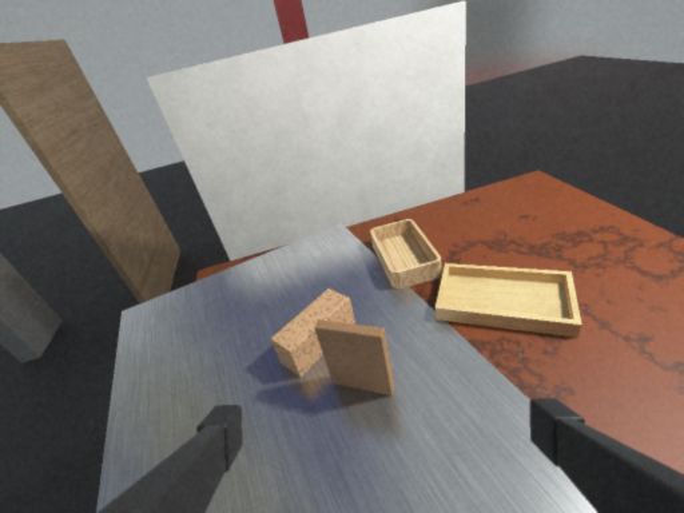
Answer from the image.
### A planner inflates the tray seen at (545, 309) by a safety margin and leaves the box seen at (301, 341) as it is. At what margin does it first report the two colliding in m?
0.092

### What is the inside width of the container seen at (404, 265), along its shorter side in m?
0.059

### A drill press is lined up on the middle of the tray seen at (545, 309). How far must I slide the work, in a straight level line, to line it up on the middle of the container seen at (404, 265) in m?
0.145

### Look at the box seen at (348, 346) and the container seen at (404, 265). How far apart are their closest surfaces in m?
0.138

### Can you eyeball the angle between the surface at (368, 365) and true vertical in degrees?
0

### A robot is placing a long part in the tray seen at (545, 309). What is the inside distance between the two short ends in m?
0.125

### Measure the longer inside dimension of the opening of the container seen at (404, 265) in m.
0.109

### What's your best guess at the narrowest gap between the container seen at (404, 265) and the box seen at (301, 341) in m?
0.074

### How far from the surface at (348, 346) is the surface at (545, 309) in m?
0.221

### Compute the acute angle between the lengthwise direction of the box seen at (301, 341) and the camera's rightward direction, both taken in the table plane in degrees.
48

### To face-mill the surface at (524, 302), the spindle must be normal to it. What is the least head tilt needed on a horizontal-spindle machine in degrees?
90

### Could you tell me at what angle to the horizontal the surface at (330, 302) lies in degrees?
1

